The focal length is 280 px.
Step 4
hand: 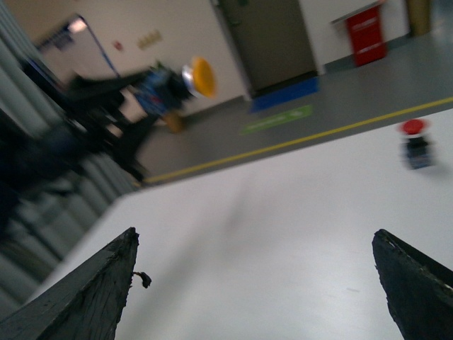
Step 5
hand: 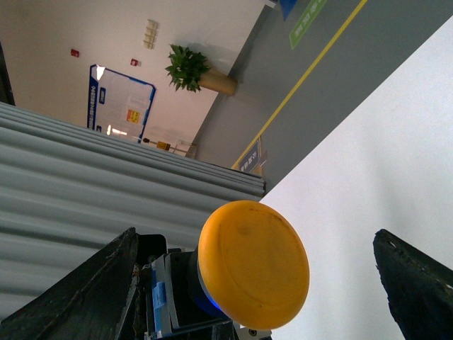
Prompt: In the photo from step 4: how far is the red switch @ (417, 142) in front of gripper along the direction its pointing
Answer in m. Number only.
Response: 0.323

